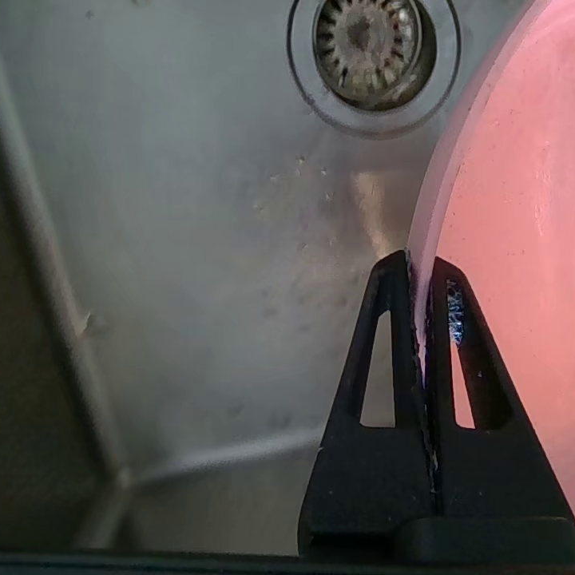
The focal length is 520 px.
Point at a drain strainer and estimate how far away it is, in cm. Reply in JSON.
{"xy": [371, 41], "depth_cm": 34.6}
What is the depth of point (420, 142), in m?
0.367
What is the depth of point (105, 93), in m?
0.319
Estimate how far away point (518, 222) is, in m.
0.173
